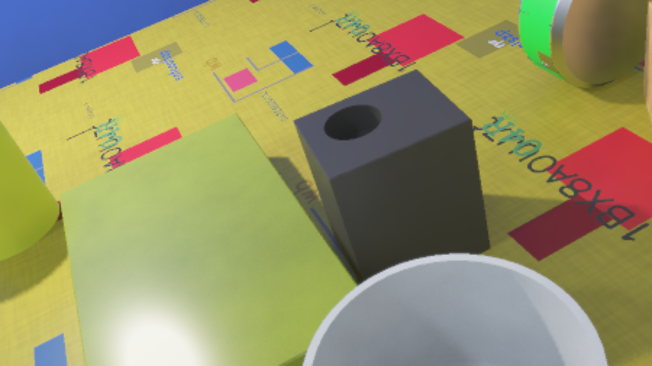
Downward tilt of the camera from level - 37 degrees
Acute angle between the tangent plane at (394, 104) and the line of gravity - 90 degrees
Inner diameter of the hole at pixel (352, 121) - 0.025 metres
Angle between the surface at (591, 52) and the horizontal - 90 degrees
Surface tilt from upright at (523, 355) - 3 degrees
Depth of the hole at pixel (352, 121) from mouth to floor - 0.014 metres
